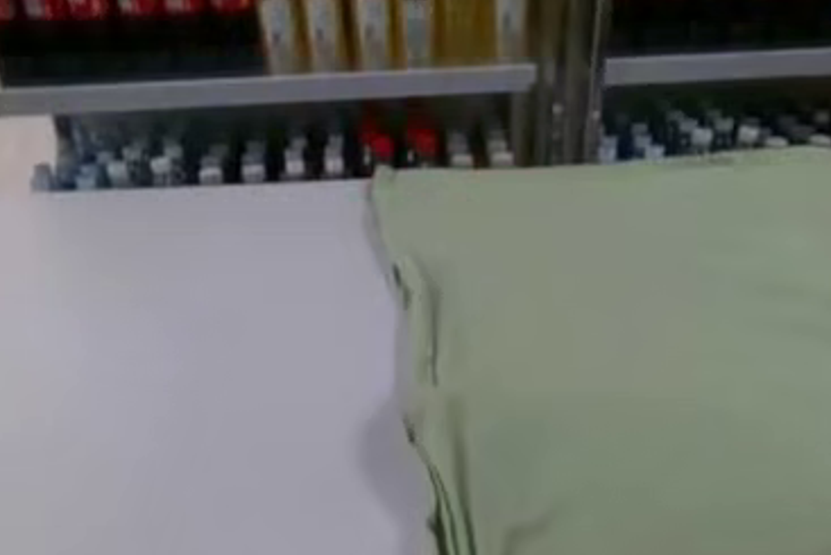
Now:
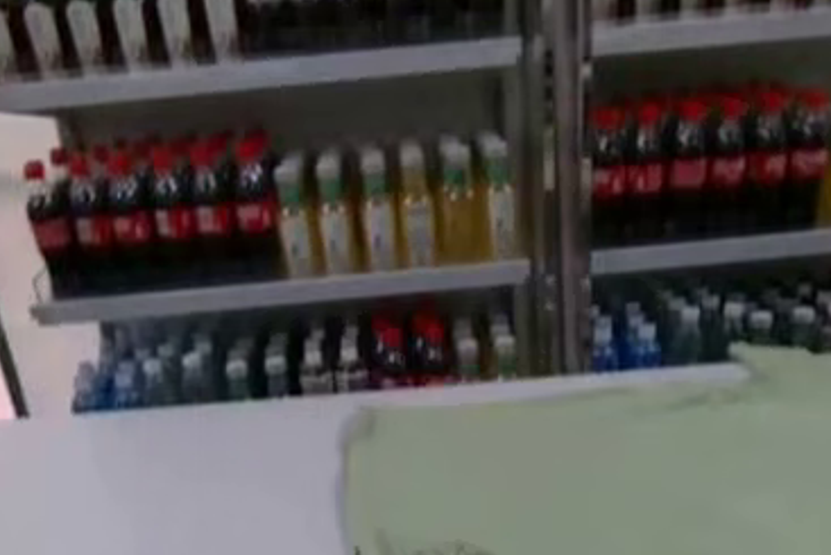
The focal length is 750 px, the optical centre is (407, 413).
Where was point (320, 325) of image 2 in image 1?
[301, 132]
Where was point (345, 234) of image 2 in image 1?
[333, 22]
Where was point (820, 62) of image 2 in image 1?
out of view
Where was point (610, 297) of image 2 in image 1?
[616, 116]
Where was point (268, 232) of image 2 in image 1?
[245, 13]
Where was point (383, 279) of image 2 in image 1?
[375, 79]
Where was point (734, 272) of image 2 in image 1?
[751, 93]
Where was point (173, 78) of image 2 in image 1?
out of view
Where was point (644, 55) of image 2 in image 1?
out of view
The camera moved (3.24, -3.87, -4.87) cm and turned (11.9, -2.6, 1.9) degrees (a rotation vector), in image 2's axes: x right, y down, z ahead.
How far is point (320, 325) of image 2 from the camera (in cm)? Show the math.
Same point in image 1: (301, 132)
Lens distortion: small
Corrected for the turn = (301, 132) rotated by (-11.9, 2.6, -1.9) degrees = (334, 303)
Parallax in y = 303 - 325 = -22 px
Pixels from centre = 303 - 413 = -110 px
Depth = (focal length * move down - pixels from centre * move ahead) / parallax = (750 * (-3.87) - (-110) * (-4.87)) / (-22) = (-2902.5 - 535.7) / (-22) = -3438.2 / (-22) = 156.3 cm
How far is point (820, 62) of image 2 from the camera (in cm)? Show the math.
Same point in image 1: out of view, so can't triangulate
Depth ~ 150.7 cm
